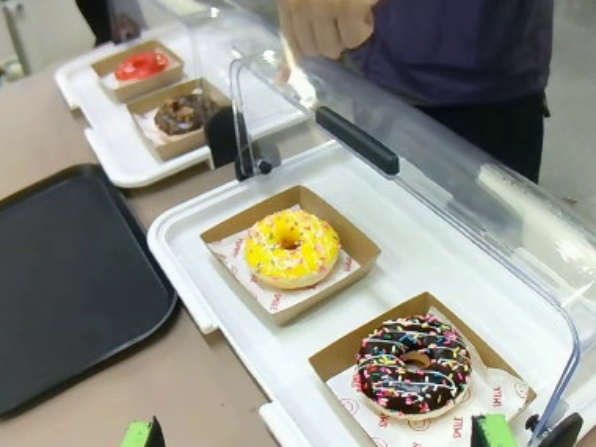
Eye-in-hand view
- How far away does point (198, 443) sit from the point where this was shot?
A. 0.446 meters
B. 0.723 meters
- A
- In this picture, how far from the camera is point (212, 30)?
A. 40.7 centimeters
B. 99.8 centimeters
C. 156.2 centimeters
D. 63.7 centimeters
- D
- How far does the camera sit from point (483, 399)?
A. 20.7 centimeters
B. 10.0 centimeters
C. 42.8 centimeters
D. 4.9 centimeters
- C
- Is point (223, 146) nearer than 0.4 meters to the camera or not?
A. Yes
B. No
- B
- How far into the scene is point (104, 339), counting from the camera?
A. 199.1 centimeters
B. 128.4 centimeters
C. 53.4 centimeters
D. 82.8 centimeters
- C
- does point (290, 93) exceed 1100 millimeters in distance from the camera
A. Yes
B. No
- B
